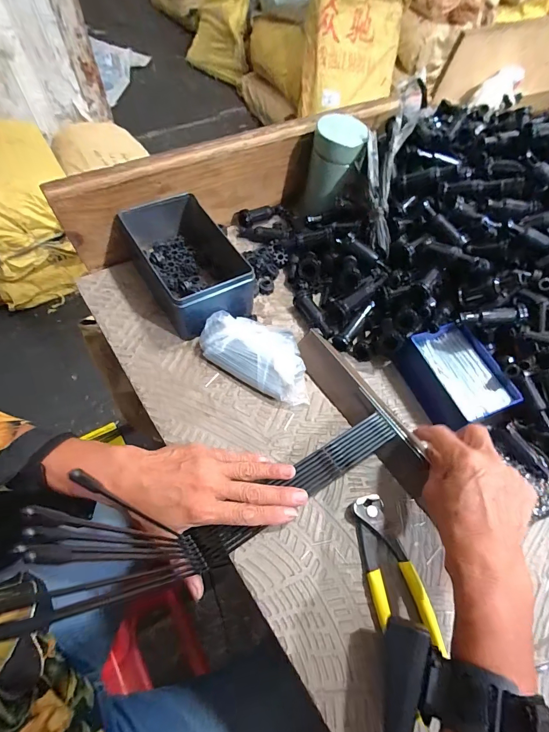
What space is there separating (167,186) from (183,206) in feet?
0.10

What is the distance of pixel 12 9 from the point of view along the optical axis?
4.423 feet

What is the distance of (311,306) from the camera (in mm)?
434

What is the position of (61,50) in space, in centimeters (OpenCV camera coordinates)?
(-75.4, -109.3, 146.8)

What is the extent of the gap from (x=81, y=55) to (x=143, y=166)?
1.50 m

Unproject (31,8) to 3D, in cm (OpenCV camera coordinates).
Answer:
(-78.7, -113.4, 136.5)

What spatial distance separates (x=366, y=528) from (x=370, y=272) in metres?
0.29

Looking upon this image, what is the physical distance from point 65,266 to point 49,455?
127.5 cm

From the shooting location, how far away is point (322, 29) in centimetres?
159.5

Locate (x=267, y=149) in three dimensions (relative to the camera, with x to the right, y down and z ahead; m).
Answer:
(-0.006, -0.255, 0.478)

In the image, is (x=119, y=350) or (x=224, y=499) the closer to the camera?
(x=224, y=499)

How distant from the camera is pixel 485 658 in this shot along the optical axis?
188mm

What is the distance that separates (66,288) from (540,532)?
5.106 ft

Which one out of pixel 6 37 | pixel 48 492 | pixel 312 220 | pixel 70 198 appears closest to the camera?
pixel 48 492

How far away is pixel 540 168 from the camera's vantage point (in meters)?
0.41

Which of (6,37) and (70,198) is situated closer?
(70,198)

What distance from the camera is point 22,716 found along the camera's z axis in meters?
0.23

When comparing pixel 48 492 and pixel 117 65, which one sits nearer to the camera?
pixel 48 492

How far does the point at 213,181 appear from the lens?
466 mm

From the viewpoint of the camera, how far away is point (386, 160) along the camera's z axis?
451mm

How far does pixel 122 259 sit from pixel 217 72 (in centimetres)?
231.4

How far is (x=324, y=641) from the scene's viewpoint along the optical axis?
0.26 metres

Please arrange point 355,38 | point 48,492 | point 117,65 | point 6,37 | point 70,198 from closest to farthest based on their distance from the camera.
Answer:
1. point 48,492
2. point 70,198
3. point 6,37
4. point 355,38
5. point 117,65
